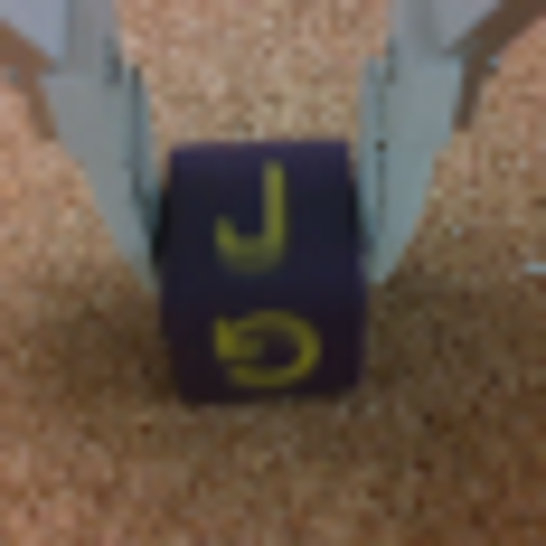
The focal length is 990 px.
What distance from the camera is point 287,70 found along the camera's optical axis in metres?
0.233

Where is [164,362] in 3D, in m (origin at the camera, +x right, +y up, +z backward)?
(-0.020, -0.017, -0.188)

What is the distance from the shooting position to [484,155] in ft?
0.716

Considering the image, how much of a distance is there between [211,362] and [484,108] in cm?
9.3

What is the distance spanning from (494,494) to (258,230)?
0.061m

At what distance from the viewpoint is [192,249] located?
17.3 cm

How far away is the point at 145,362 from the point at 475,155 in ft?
0.284

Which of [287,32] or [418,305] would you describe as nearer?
[418,305]

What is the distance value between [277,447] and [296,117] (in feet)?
0.267

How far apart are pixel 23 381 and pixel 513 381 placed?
91mm

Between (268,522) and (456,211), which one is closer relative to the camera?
(268,522)

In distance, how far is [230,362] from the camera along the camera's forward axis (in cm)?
18.3

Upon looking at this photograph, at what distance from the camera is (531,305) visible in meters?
0.193

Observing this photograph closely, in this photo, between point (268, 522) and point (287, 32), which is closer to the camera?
point (268, 522)

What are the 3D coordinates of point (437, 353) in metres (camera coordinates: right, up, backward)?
(0.031, -0.015, -0.188)

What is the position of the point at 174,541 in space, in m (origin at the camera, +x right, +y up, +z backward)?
(-0.016, -0.045, -0.168)

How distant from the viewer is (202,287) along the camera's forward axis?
16.9 centimetres

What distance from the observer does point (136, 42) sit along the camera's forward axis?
0.790 ft

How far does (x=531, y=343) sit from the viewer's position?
0.188 meters

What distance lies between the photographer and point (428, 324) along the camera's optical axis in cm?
19.2

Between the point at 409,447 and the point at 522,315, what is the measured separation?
0.037 metres
